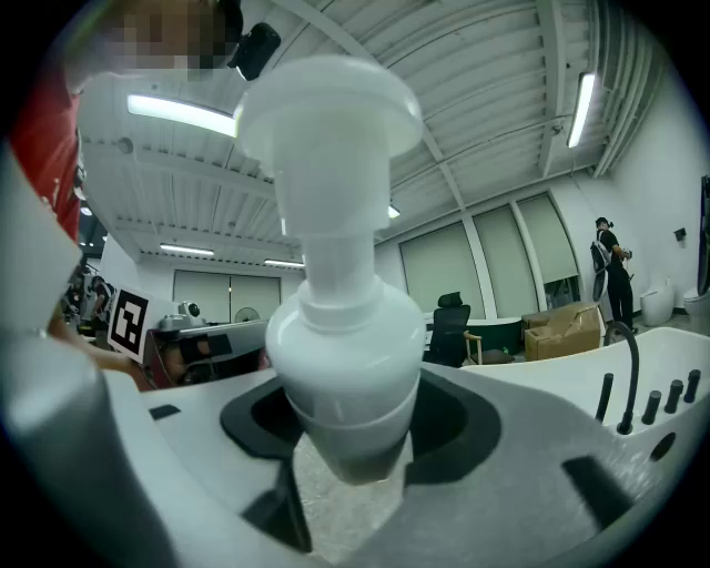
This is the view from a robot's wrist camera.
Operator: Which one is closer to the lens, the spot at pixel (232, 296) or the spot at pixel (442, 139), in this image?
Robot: The spot at pixel (442, 139)
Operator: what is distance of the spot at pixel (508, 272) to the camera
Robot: 2.43 m
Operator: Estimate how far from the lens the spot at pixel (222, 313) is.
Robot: 4.62 m
